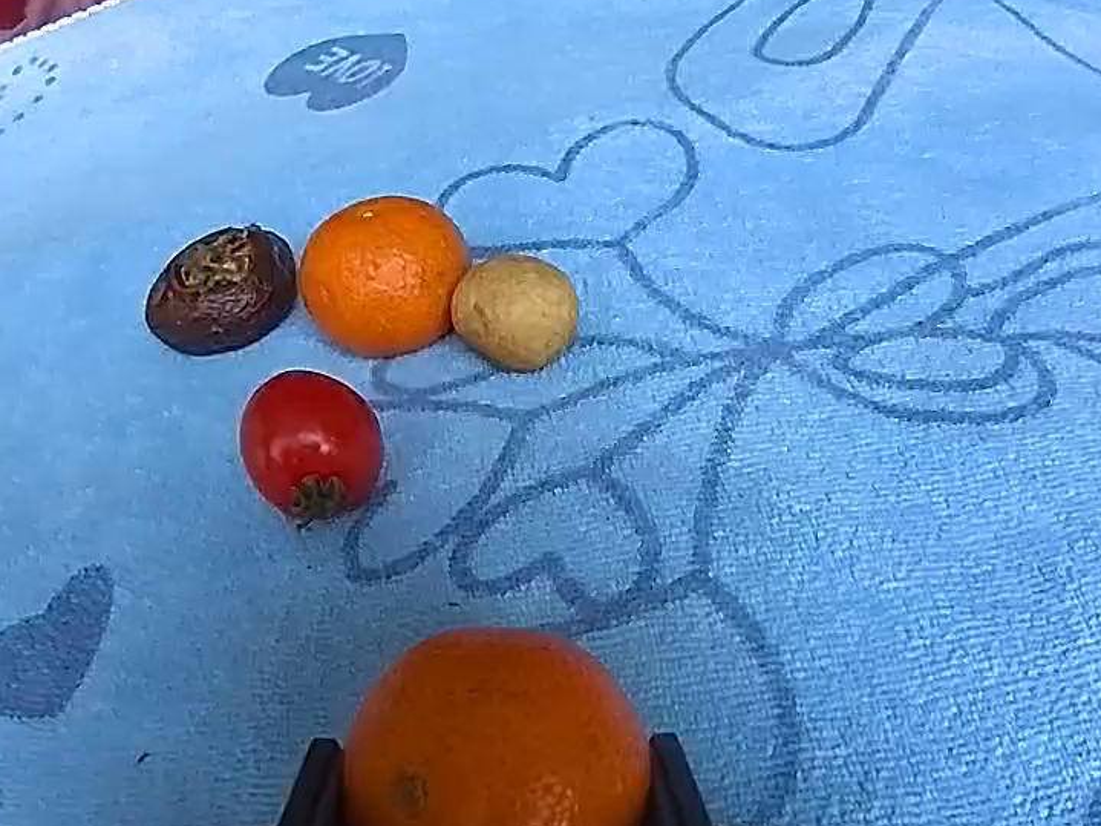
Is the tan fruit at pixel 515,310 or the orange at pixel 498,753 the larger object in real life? orange
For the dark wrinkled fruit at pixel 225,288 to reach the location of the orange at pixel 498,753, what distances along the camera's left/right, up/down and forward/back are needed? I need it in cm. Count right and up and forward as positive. 6.7, -8.4, -12.3
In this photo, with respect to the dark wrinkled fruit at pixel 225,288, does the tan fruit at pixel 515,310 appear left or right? right
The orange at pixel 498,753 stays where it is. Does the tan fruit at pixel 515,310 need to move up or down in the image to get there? down
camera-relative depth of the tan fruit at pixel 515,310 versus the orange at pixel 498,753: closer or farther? farther
